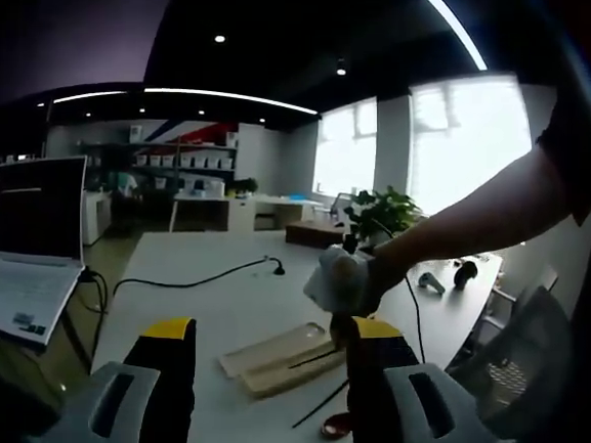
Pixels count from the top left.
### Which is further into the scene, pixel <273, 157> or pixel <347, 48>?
pixel <273, 157>

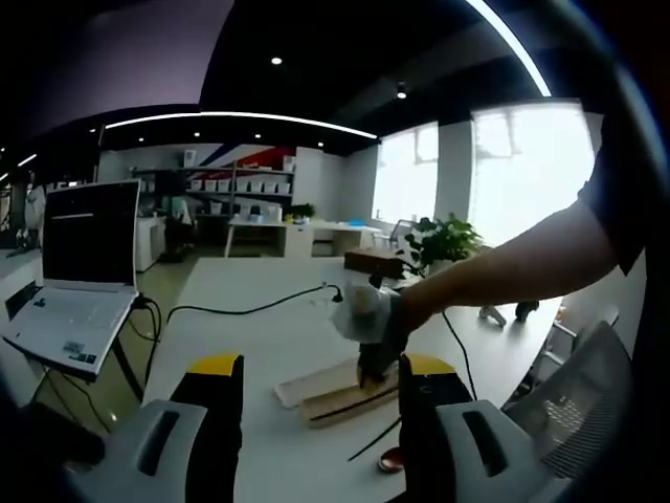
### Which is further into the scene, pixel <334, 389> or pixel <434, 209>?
pixel <434, 209>

